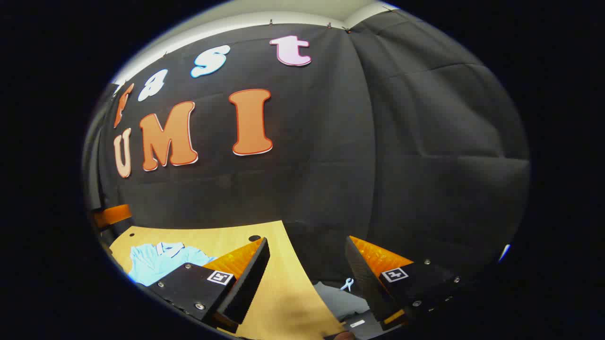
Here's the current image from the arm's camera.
depth from camera for the spot at pixel 298,65
Use meters. Answer in JSON.
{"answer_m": 0.536}
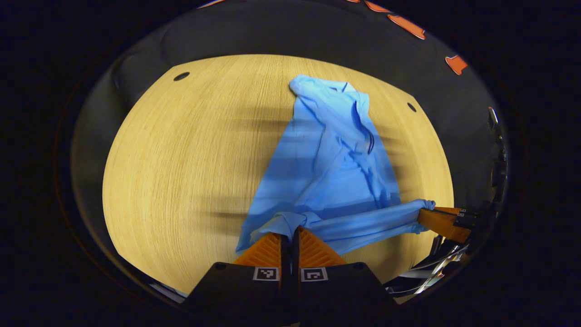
depth from camera for the blue shirt at 334,167
Use meters. Answer in JSON.
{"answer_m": 0.223}
